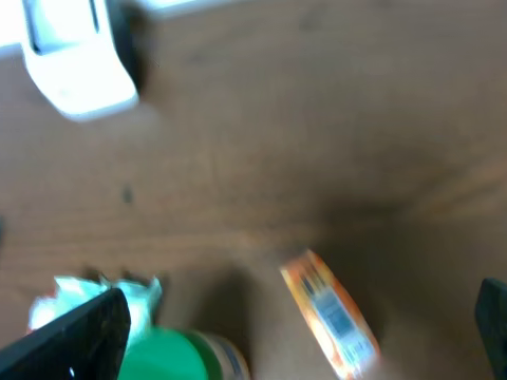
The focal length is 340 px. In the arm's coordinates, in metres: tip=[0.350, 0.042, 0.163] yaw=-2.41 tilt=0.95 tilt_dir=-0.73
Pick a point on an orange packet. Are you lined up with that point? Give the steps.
Orange packet: pixel (333, 316)
Where the gripper would land if it went straight down: (326, 347)
Offset right in the picture ~ 0.005 m
Offset up in the picture ~ 0.017 m
Picture right, in the arm's axes = (cos(yaw), sin(yaw)) = (cos(-2.41), sin(-2.41)) = (-0.744, -0.668)
Picture up, in the arm's axes = (-sin(yaw), cos(yaw)) = (0.668, -0.744)
Move = offset right * picture right + offset up * picture up = 0.005 * (-0.744, -0.668) + 0.017 * (0.668, -0.744) = (0.008, -0.016) m
New position = tip + move = (0.350, 0.042) + (0.008, -0.016) = (0.358, 0.026) m
Length of the move = sqrt(0.008**2 + (-0.016)**2) = 0.018 m
Lined up (within 0.02 m)? 0.018 < 0.02, so yes
